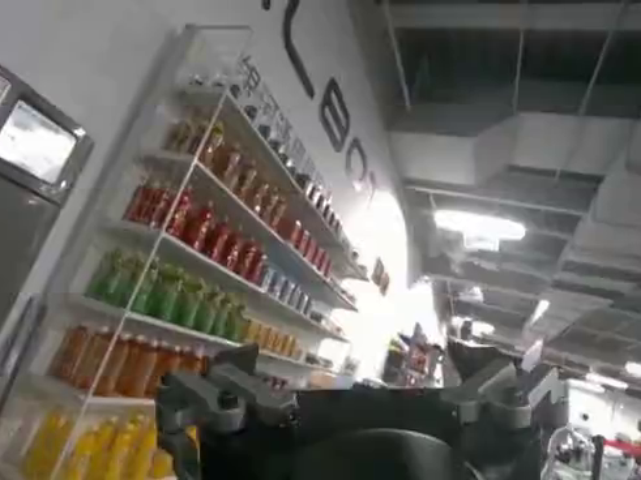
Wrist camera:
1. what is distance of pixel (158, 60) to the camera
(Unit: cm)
188.6 cm
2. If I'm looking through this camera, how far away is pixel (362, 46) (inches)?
147.6 in
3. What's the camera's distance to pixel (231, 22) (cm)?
223.9 cm
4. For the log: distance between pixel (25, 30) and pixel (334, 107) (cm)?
239.1 cm
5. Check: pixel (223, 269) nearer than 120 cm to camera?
no
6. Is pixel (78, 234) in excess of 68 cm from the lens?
yes
